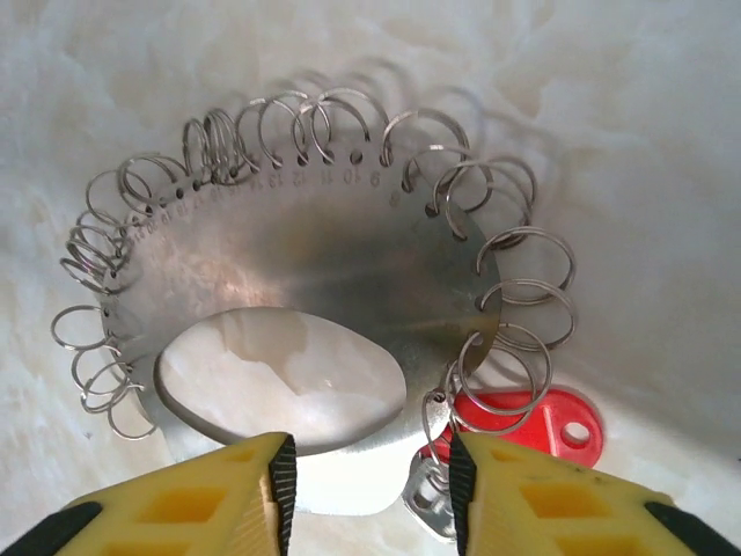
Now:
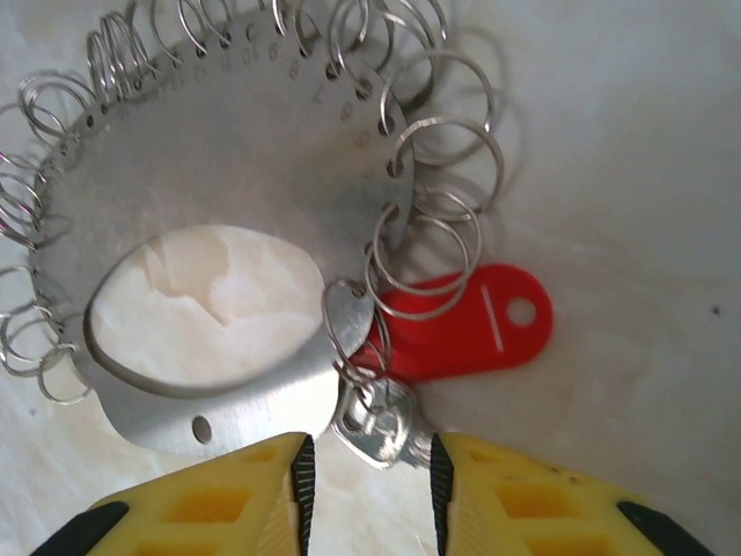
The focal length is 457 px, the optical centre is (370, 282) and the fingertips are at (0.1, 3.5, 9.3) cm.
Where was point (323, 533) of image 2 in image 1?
out of view
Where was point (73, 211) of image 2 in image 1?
[153, 269]
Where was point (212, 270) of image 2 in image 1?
[290, 345]
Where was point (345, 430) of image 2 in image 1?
[415, 506]
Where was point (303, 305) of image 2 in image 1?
[377, 391]
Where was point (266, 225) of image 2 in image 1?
[350, 322]
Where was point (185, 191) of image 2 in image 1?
[273, 276]
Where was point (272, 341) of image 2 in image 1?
[343, 415]
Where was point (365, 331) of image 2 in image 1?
[439, 429]
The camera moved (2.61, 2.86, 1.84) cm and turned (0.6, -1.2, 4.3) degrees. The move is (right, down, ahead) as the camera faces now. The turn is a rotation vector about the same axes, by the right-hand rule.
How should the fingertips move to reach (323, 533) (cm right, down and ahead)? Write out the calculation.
Same point in image 1: out of view, so can't triangulate
Depth by eye ≈ 12.7 cm
Right of the camera = (x − centre x) × depth ÷ focal length = (323 − 370) × 12.7 ÷ 457 = -1.3 cm
Down from the camera = (y − centre y) × depth ÷ focal length = (533 − 282) × 12.7 ÷ 457 = 7.0 cm
From the fingertips = (right, down, depth) − fingertips = (-1.3, 7.0, 12.7) − (0.1, 3.5, 9.3) = (-1.4, 3.5, 3.4) cm
Between the fingers? no
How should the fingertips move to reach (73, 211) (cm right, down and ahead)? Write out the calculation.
Same point in image 1: (153, 269)
Lens distortion: small
With the camera's turn undone = (153, 269) rotated by (-0.6, 1.2, -4.3) degrees = (164, 290)
Disparity in x = 164 − 73 = 91 px
Pixels from centre = 164 − 370 = -206 px
Depth = (focal length × move right − pixels from centre × move ahead) ÷ disparity = (457 × 2.61 − (-206) × 1.84) ÷ 91 = (1192.77 − (-379.04)) ÷ 91 = 1571.81 ÷ 91 = 17.3 cm
Right of the camera ≈ -11.4 cm
Down from the camera ≈ -2.7 cm
From the fingertips = (right, down, depth) − fingertips = (-11.4, -2.7, 17.3) − (0.1, 3.5, 9.3) = (-11.5, -6.2, 8.0) cm
Between the fingers? no
